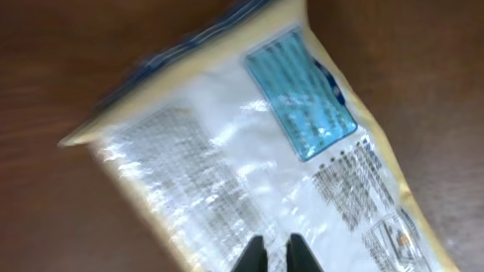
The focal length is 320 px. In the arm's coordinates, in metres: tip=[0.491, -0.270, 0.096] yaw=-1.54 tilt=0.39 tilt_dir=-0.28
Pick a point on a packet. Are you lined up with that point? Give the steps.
Packet: pixel (258, 157)
Spot straight below the gripper: (260, 188)
Offset right in the image ≈ -0.001 m
Offset up in the image ≈ 0.017 m
Image right, in the arm's axes = (cos(yaw), sin(yaw)) = (cos(-1.54), sin(-1.54)) = (0.031, -1.000)
Image up, in the arm's axes = (-sin(yaw), cos(yaw)) = (1.000, 0.031)
Move = offset right × image right + offset up × image up = -0.001 × (0.031, -1.000) + 0.017 × (1.000, 0.031) = (0.017, 0.002) m
Target = tip + move = (0.491, -0.270) + (0.017, 0.002) = (0.508, -0.268) m
Distance to move = √(0.017² + 0.002²) = 0.017 m
Lined up (within 0.02 m)? 0.017 < 0.02, so yes
